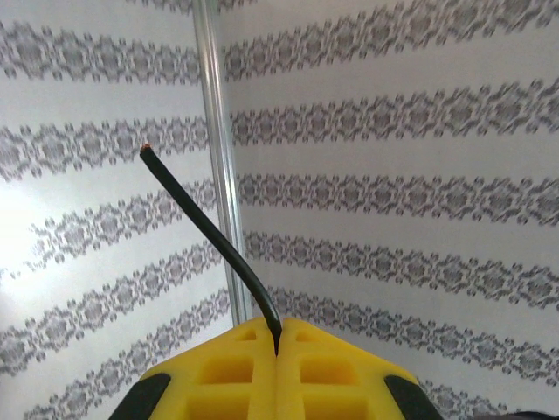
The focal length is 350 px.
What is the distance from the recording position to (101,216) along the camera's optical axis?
0.572 m

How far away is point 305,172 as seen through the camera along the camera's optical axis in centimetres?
68.5

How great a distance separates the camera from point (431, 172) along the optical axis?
55.7 cm

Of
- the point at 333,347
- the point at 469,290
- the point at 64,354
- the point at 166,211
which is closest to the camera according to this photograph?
the point at 333,347

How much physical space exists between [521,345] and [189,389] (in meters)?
0.672

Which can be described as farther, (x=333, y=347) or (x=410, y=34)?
(x=410, y=34)

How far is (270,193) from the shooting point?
745 mm

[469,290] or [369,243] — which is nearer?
[469,290]

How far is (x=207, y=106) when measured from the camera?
73.7cm

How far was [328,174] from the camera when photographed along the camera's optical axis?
65.8 centimetres

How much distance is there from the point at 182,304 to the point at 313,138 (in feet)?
1.432

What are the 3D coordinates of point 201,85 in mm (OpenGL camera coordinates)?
(-154, 271, -728)

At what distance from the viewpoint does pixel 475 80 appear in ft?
1.610

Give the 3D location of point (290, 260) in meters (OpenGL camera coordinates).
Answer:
(0.037, -0.105, -0.764)

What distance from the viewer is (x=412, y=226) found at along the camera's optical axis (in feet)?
1.962

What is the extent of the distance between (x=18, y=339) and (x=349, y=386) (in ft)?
1.915

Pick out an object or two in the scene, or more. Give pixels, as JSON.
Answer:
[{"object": "thin black cable", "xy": [205, 226]}]

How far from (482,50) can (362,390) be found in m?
0.564
